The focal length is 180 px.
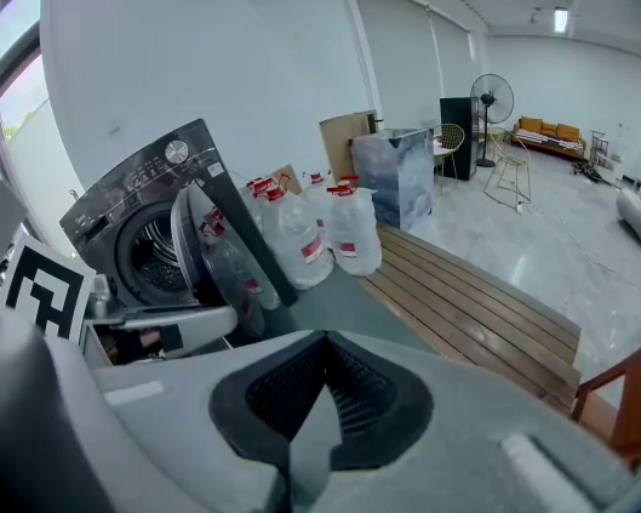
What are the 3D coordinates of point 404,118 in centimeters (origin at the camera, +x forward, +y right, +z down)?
(168.3, 97.9, -161.4)

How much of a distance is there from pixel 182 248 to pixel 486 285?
1246mm

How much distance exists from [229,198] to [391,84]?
213.5cm

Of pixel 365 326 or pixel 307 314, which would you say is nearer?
pixel 365 326

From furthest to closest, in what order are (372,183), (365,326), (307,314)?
1. (372,183)
2. (307,314)
3. (365,326)

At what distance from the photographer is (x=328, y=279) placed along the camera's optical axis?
94.5 centimetres

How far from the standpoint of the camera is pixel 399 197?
124.1 cm

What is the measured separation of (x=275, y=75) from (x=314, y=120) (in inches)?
17.11

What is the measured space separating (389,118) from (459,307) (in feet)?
6.371

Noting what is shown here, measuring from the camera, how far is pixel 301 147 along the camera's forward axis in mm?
1246

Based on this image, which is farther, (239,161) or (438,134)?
(438,134)

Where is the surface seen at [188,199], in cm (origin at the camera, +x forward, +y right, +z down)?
(20.5, -17.4, -7.2)

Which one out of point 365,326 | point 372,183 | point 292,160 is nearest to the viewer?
point 365,326

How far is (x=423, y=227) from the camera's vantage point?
1489 mm

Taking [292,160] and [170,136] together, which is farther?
[292,160]

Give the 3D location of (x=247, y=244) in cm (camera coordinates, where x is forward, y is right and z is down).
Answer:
(62.2, -25.6, -4.0)

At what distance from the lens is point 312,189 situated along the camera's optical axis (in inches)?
40.79

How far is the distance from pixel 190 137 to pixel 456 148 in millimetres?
2354

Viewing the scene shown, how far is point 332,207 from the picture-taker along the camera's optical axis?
0.851 metres

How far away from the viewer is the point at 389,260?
106.2 cm

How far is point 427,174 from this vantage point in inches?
51.58

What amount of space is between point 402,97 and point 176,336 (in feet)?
8.428

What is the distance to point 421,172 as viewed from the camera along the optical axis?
1258 millimetres
